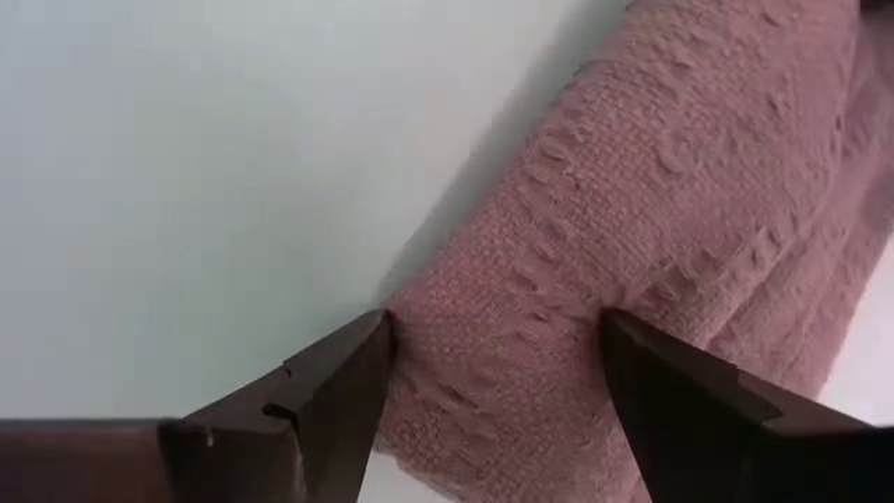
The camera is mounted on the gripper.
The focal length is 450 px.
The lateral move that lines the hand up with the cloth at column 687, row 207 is 4.8 cm to the right.
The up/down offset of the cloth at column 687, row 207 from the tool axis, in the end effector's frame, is 2.8 cm up.
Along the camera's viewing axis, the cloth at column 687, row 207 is 10.9 cm out.
